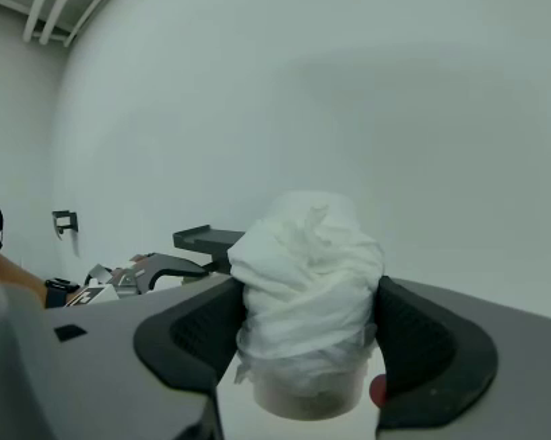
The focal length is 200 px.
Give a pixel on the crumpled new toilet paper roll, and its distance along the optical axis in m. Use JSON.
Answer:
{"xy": [306, 284], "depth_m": 0.097}

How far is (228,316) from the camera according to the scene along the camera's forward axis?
103 millimetres

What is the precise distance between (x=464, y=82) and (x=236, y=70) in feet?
1.318

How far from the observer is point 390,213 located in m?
0.261

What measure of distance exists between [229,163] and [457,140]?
374 mm

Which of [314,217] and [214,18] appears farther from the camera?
[214,18]

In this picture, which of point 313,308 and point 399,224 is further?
point 399,224

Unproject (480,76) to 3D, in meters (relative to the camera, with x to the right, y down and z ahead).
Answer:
(0.299, -0.199, 0.156)

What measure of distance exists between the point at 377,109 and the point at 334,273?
0.855ft

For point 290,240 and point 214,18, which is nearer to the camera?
point 290,240

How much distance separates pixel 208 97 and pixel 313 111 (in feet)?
0.760

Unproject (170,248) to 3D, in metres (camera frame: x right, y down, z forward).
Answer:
(-0.246, 0.072, 0.472)

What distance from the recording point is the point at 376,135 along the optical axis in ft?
0.814

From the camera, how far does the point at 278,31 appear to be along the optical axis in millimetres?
279

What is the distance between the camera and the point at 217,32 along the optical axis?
33.7 cm

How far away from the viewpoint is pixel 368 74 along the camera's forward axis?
9.18 inches

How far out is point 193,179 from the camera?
40.8cm

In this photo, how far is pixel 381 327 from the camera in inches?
3.86
